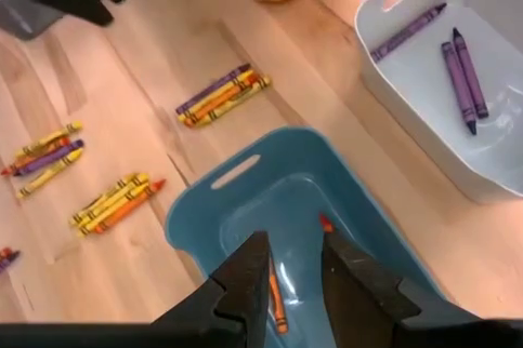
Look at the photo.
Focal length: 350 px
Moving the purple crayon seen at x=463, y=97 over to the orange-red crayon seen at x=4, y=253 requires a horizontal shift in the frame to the left.
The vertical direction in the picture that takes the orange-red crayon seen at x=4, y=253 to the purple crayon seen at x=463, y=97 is up.
